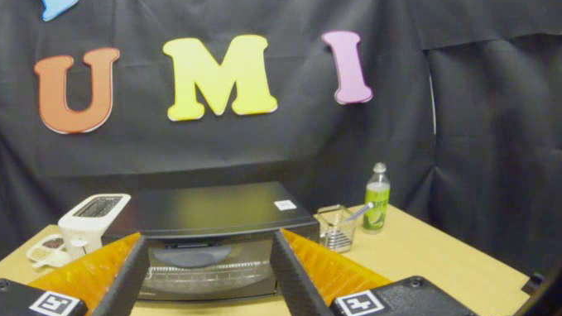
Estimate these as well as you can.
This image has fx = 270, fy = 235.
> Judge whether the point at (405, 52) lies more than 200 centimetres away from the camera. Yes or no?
No.
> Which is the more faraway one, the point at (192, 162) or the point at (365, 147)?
The point at (365, 147).
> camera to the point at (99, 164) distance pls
Approx. 73.3 centimetres.
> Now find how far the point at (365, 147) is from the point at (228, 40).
Approx. 68.1 centimetres.
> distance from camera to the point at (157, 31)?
Approx. 77.9 centimetres.
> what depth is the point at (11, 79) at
Approx. 58.2 centimetres.
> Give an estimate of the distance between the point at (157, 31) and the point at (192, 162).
Approx. 55.1 centimetres.
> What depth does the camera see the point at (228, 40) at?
Approx. 87.1 centimetres.
